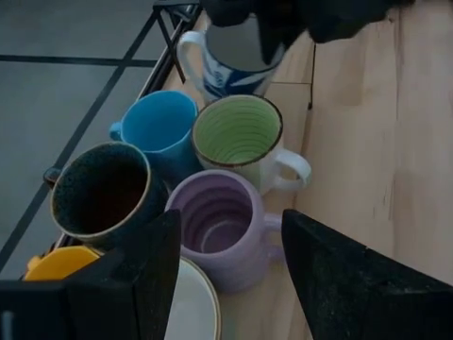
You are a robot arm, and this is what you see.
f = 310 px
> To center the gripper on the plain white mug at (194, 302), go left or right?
left
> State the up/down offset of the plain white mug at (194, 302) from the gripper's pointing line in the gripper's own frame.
9.9 centimetres down
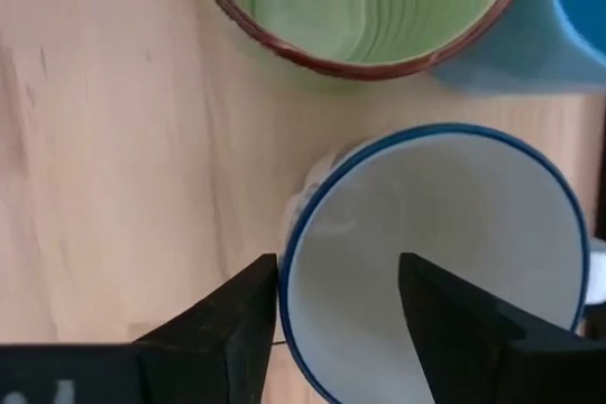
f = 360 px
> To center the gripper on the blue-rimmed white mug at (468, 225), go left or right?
right
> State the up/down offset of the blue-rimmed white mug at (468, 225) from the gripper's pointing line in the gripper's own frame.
0.3 centimetres up
